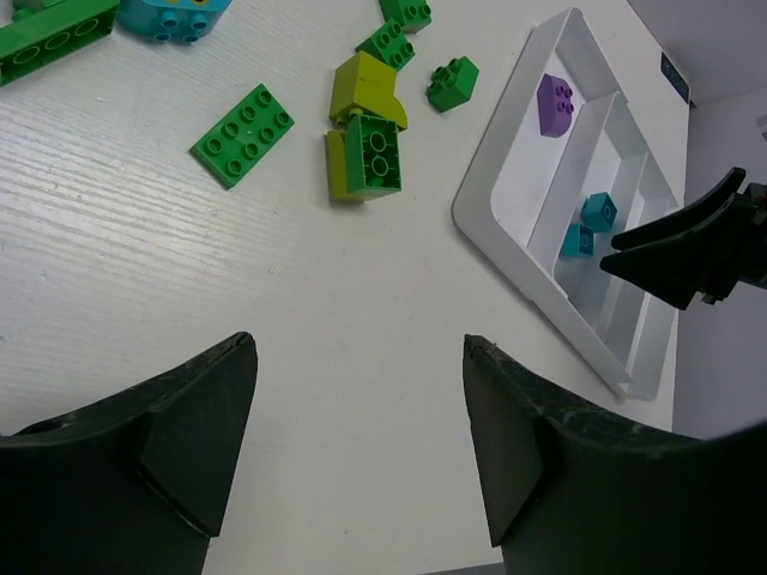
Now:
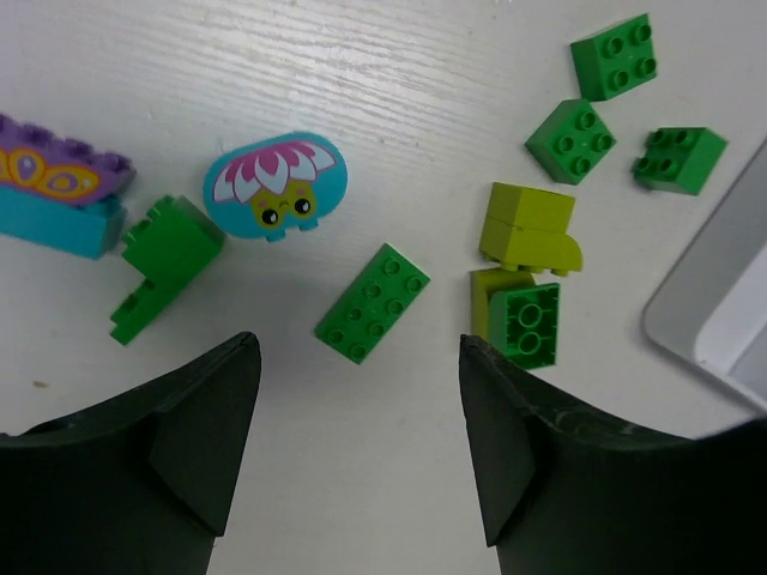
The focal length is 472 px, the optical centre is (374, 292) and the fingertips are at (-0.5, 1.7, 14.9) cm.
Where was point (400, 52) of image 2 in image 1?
out of view
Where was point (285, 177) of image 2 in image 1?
out of view
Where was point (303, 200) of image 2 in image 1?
out of view
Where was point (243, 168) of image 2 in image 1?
out of view
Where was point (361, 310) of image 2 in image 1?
[238, 129]
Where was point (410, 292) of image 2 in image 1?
[280, 128]
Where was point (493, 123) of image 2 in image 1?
[331, 27]
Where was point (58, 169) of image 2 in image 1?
out of view
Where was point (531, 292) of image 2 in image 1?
[377, 121]
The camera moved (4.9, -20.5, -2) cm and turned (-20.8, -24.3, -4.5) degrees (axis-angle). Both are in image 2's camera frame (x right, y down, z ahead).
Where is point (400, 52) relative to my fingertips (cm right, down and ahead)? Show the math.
In image 1: out of view, so can't triangulate
Estimated depth ~ 22.7 cm
Right of the camera ~ 1.3 cm
Down from the camera ~ -11.7 cm
From the fingertips = (right, down, depth) - fingertips = (1.3, -11.7, 22.7) - (-0.5, 1.7, 14.9) = (1.8, -13.4, 7.8) cm
Between the fingers? no
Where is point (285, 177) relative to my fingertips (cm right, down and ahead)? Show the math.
In image 1: out of view, so can't triangulate
Estimated depth ~ 20.3 cm
Right of the camera = (x - centre x) * depth / focal length = (285 - 374) * 20.3 / 472 = -3.8 cm
Down from the camera = (y - centre y) * depth / focal length = (177 - 292) * 20.3 / 472 = -4.9 cm
From the fingertips = (right, down, depth) - fingertips = (-3.8, -4.9, 20.3) - (-0.5, 1.7, 14.9) = (-3.3, -6.6, 5.4) cm
Between the fingers? no
